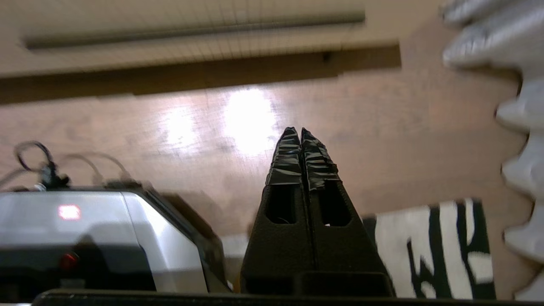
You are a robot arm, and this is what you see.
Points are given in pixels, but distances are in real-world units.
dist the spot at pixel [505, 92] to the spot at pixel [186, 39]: 893 millimeters.
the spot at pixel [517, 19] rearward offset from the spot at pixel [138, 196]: 91 millimeters.
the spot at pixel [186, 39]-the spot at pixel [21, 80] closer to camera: The spot at pixel [186, 39].
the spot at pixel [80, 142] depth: 740 millimeters.
